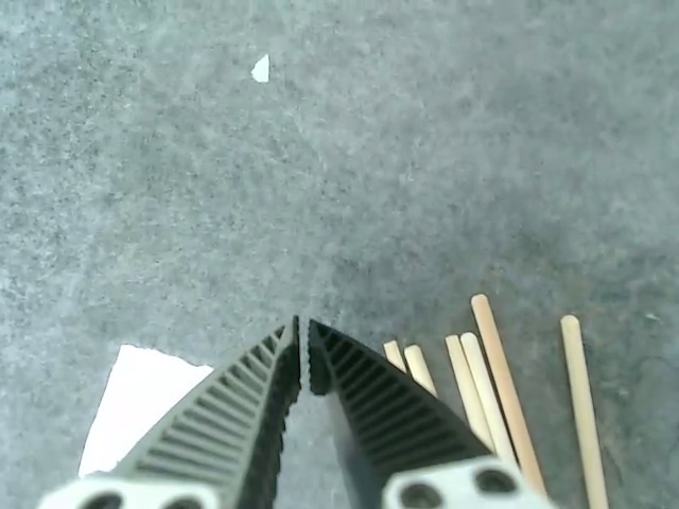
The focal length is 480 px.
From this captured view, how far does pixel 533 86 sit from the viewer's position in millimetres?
172

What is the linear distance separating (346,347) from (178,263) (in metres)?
0.085

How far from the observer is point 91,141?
0.574 feet

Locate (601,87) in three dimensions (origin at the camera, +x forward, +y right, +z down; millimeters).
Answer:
(171, 93, -60)

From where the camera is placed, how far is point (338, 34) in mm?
174

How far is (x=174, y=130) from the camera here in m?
0.174

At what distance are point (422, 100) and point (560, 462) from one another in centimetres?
13.6

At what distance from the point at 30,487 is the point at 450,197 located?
0.600 ft

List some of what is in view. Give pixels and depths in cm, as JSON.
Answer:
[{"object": "small white scrap", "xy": [262, 69], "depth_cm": 17.4}]

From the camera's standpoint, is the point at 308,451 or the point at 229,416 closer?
the point at 229,416

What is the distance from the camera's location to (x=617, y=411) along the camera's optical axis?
0.546 feet

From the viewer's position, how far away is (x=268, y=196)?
17.3 centimetres

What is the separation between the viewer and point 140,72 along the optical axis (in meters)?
0.175

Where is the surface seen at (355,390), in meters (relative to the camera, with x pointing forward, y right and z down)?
(0.099, 0.004, 0.028)

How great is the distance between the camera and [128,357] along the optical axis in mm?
172

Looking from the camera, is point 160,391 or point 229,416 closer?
point 229,416

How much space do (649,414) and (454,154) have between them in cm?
11.3
